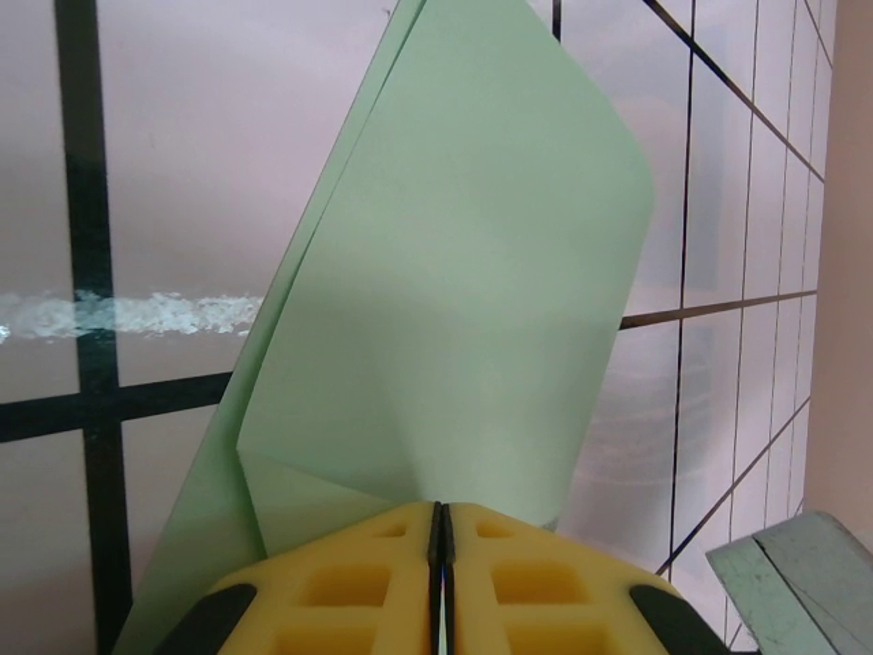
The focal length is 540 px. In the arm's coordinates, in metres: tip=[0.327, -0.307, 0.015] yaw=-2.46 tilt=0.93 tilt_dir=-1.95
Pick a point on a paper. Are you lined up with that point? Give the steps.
Paper: at (464, 272)
Going straight down, the gripper lands at: (407, 514)
Gap right in the picture ≈ 0.012 m
Gap up in the picture ≈ 0.045 m
Picture right, in the arm's axes = (cos(yaw), sin(yaw)) = (cos(-2.46), sin(-2.46)) = (-0.777, -0.630)
Picture up, in the arm's axes = (-sin(yaw), cos(yaw)) = (0.630, -0.777)
Move = gap right × picture right + gap up × picture up = 0.012 × (-0.777, -0.630) + 0.045 × (0.630, -0.777) = (0.019, -0.043) m
Goal = tip + move = (0.327, -0.307) + (0.019, -0.043) = (0.346, -0.350) m
Length of the move = √(0.019² + (-0.043)²) = 0.047 m
Lined up (within 0.02 m)? 0.047 ≥ 0.02, so no
